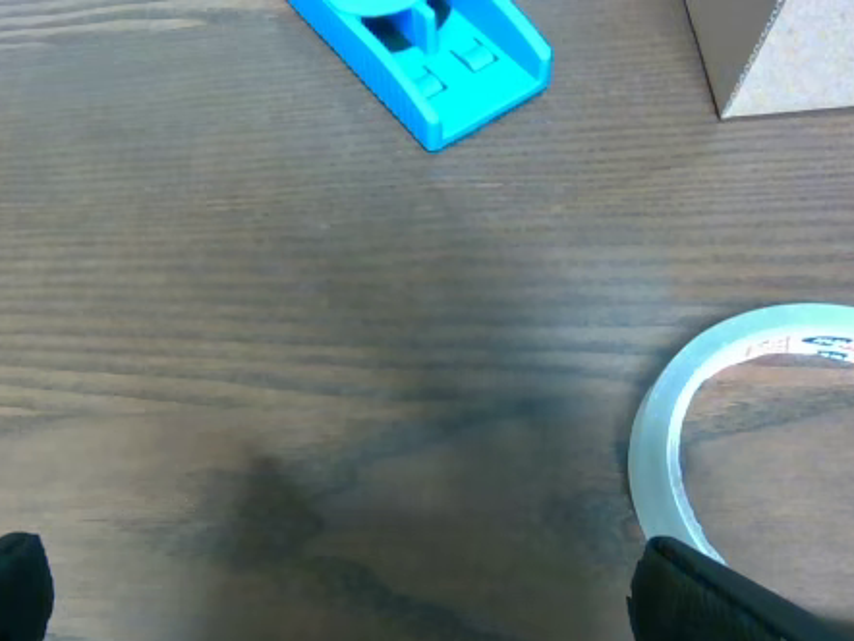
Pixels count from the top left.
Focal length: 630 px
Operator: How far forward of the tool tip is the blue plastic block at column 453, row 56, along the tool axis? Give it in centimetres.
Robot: 18.0 centimetres ahead.
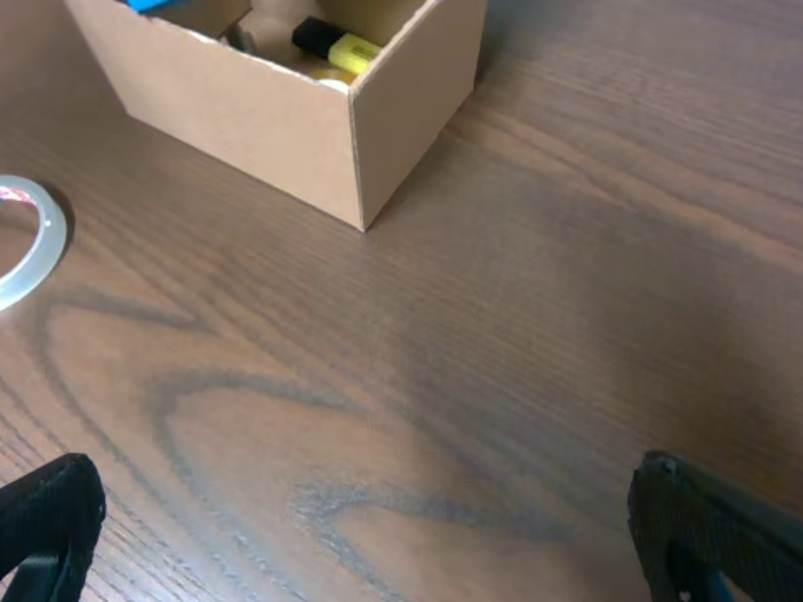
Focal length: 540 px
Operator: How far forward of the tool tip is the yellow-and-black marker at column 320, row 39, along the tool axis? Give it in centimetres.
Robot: 34.4 centimetres ahead.
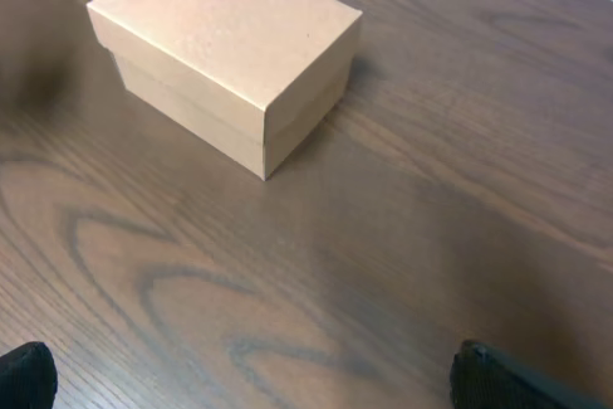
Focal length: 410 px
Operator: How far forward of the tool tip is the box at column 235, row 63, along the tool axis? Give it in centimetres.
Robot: 25.9 centimetres ahead.
